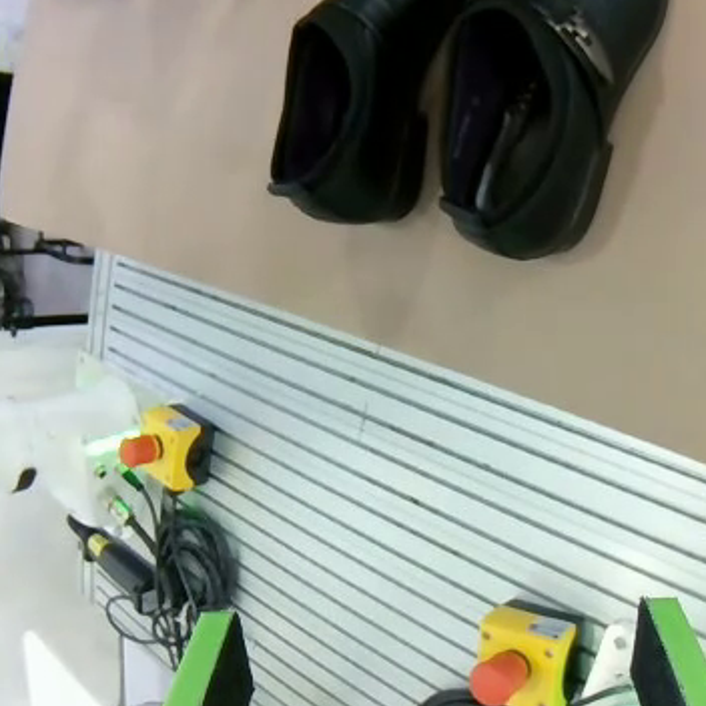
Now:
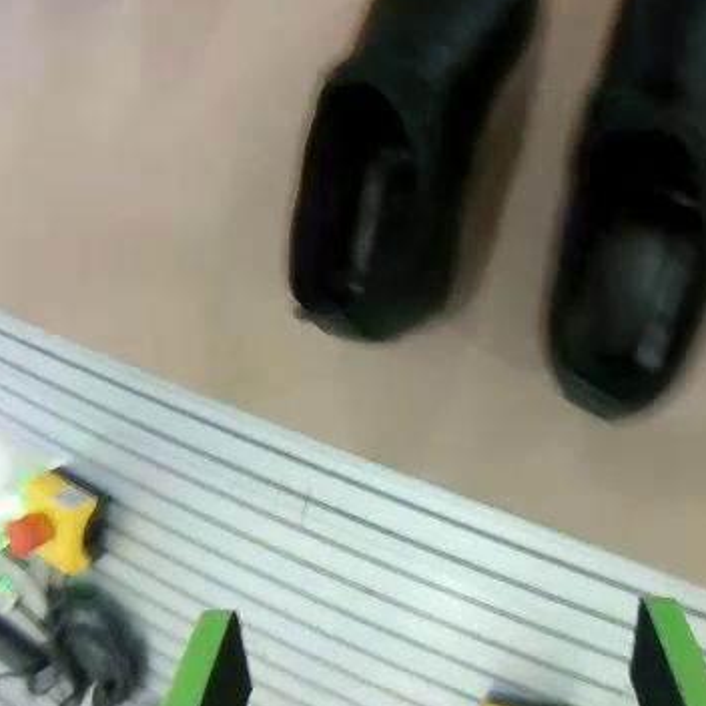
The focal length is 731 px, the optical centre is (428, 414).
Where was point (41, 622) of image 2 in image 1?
[152, 543]
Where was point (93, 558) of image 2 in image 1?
[198, 480]
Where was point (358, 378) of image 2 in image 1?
[362, 271]
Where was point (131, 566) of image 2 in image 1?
[230, 489]
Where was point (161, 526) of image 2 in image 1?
[255, 451]
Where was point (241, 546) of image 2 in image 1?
[315, 464]
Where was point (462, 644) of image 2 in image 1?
[492, 553]
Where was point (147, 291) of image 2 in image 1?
[220, 223]
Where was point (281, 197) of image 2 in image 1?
hidden
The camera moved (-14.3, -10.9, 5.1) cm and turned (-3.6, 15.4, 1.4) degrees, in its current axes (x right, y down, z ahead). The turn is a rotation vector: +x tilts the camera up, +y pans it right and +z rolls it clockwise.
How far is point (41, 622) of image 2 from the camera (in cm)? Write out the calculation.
Match in image 1: (152, 543)
Lens distortion: too large to triangulate
Estimated depth ~ 72.1 cm
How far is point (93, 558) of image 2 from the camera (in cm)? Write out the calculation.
Match in image 1: (198, 480)
Lens distortion: too large to triangulate
Estimated depth ~ 70.1 cm
